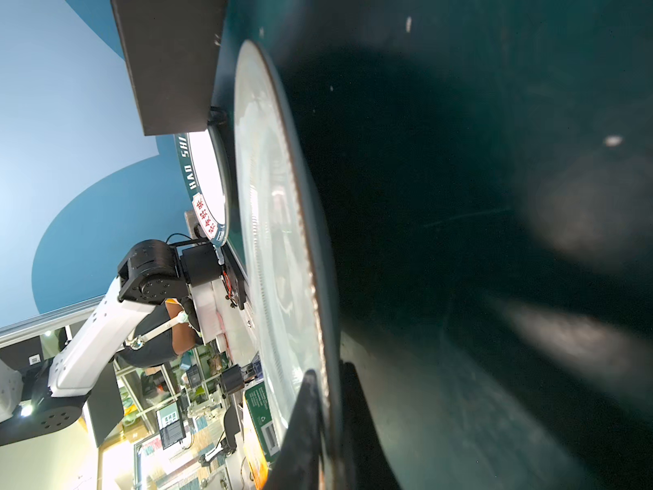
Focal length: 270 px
So how far away from us is point (29, 256) in this picture?
(A) 60 centimeters
(B) 120 centimeters
(C) 242 centimeters
A
Please tell me the depth of point (471, 355) as seen from the camera.
(A) 10 centimeters
(B) 19 centimeters
A
How much distance separates the camera from point (582, 425)?
(A) 5 centimeters
(B) 7 centimeters
B
Is point (58, 271) at a shallower depth than point (343, 370)?
(A) No
(B) Yes
A
Camera-wise, point (485, 266) or point (412, 285), which is closer?
(A) point (485, 266)
(B) point (412, 285)
A
